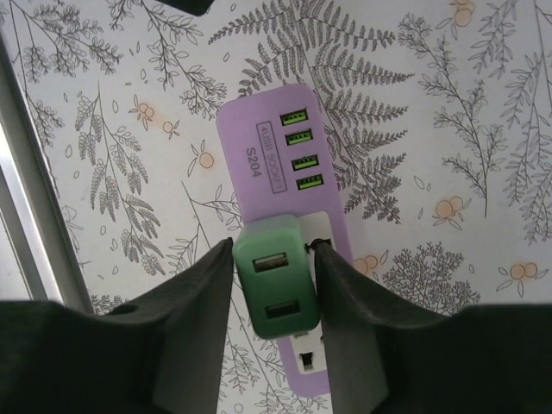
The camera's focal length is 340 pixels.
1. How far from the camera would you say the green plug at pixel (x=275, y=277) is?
121 mm
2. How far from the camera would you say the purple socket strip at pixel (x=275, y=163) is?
162 mm
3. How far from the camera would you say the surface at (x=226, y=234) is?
198 mm
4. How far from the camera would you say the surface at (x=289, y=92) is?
157 mm
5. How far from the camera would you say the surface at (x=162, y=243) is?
198 mm
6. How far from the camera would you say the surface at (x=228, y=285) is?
125 mm
